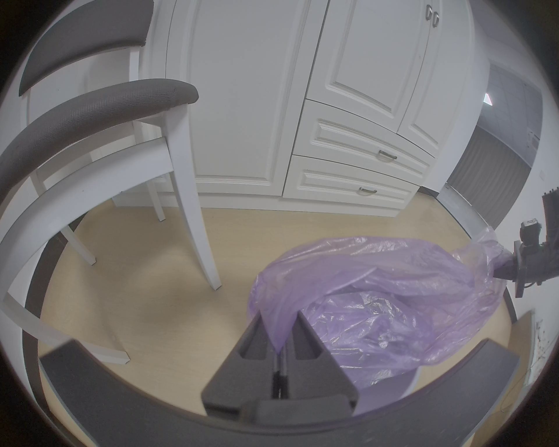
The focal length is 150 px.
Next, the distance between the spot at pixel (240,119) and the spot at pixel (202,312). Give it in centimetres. 54.4
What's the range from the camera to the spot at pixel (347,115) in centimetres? 39.7
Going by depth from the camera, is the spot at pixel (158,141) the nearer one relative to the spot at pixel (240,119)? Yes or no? Yes.
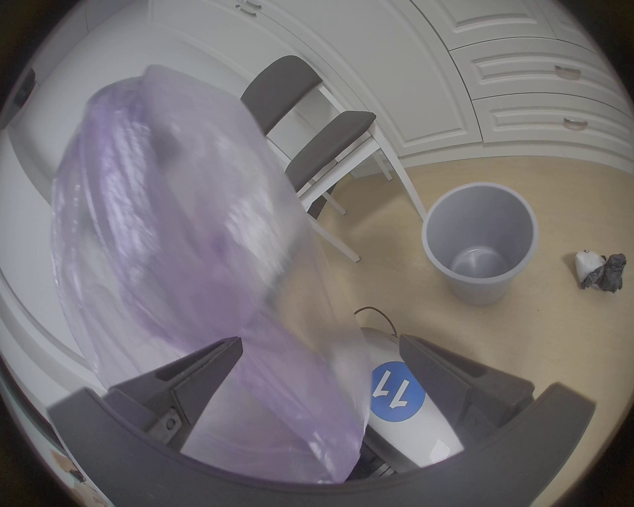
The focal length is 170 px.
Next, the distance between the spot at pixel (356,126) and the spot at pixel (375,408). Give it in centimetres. 58.6
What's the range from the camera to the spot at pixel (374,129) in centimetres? 37.4
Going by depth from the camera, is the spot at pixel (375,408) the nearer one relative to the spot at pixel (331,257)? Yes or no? Yes.
